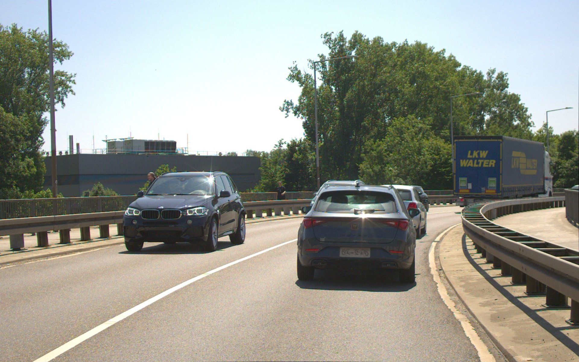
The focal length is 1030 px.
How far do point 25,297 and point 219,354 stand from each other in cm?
496

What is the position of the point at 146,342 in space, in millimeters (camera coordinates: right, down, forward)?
(-1325, 1540, 9681)

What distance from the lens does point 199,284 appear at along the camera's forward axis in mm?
15061

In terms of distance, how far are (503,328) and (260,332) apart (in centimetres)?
244

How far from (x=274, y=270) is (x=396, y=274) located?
4282 millimetres

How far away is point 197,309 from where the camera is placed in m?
12.2

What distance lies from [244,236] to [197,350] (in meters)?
16.1

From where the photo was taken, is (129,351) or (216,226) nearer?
(129,351)

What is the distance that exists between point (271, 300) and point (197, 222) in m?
9.25

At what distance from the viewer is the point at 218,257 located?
20994 millimetres

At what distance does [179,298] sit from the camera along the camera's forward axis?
13229 millimetres

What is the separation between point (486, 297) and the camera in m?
13.0

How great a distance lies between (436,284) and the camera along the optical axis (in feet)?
50.4

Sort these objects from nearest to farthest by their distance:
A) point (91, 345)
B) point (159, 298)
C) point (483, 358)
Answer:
point (483, 358) → point (91, 345) → point (159, 298)

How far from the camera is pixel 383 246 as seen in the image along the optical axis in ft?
45.7

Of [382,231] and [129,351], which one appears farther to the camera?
[382,231]

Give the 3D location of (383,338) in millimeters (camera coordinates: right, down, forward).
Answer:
(939, 1569, 10118)

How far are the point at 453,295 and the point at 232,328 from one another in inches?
163

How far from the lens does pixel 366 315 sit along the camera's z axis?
11797 mm

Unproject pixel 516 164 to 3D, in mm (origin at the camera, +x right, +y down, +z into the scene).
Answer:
(12130, -672, 54803)

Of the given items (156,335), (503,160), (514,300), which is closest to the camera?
(156,335)

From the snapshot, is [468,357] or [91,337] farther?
[91,337]

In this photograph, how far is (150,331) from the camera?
1017 cm
